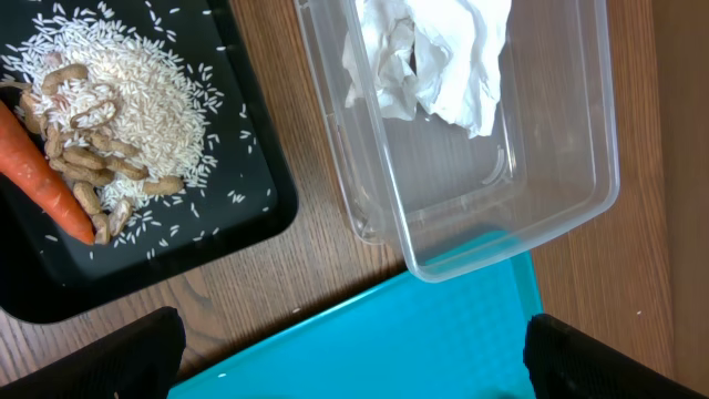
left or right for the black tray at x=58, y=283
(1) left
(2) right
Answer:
1
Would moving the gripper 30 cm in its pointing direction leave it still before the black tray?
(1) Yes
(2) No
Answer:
2
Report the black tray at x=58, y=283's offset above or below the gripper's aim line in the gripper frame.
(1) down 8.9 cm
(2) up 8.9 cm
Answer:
1
